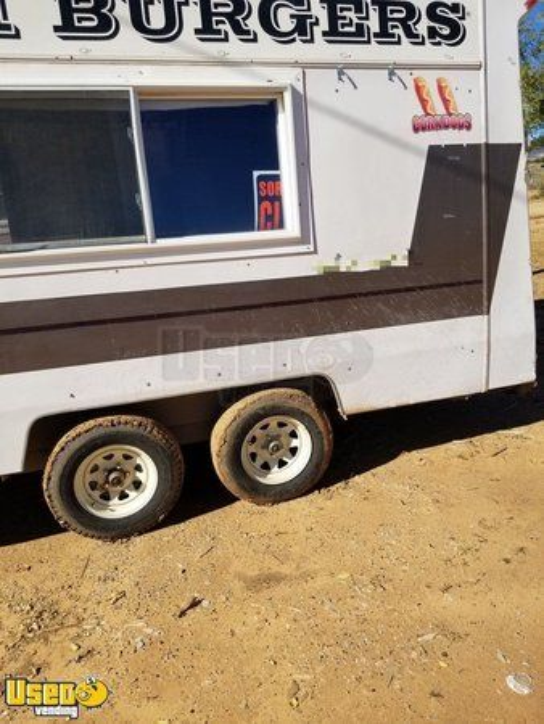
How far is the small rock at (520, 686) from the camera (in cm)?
271.3
